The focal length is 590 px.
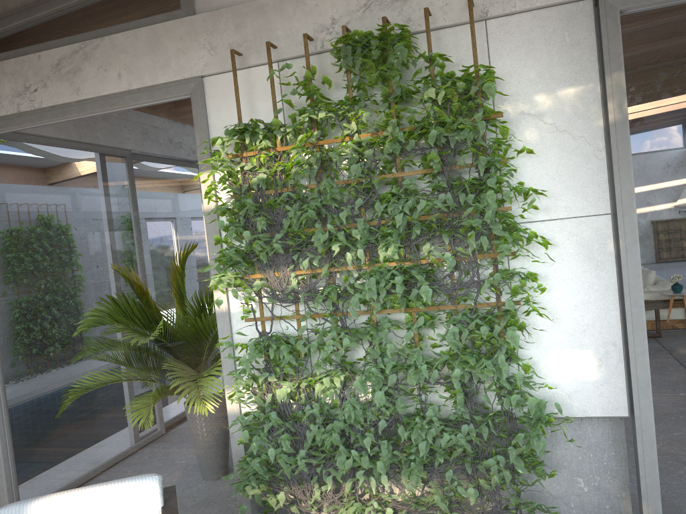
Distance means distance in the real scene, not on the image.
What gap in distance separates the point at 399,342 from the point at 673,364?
125cm

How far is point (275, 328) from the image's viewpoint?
3.22 m

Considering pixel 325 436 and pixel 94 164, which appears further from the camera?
pixel 94 164

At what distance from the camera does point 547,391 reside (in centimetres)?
283

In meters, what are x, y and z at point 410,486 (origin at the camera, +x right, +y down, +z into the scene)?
(0.31, 1.07, 2.78)

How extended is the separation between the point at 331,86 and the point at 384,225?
0.75 meters

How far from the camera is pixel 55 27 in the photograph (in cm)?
353

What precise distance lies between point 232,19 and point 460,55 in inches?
47.9

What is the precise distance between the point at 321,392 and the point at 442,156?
4.27 ft

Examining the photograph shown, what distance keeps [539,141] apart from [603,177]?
329mm

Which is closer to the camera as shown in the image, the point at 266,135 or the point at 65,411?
the point at 266,135

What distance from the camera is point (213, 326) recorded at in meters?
3.36

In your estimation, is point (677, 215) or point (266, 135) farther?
point (266, 135)

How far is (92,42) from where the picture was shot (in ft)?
11.1

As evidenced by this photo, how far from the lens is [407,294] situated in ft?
9.63

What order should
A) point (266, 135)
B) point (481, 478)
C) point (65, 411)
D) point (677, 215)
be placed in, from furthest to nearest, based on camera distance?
1. point (65, 411)
2. point (266, 135)
3. point (481, 478)
4. point (677, 215)

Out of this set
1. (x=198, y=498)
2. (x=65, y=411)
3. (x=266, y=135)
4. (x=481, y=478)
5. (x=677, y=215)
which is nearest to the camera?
(x=677, y=215)

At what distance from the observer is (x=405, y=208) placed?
9.14 feet

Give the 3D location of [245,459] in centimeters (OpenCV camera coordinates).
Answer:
(-52, 108, 316)

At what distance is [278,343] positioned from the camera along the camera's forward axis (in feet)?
9.80

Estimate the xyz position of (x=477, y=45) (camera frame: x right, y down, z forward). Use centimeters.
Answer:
(64, -100, 281)

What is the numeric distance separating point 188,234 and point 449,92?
1628mm

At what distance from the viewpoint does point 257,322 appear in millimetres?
3254
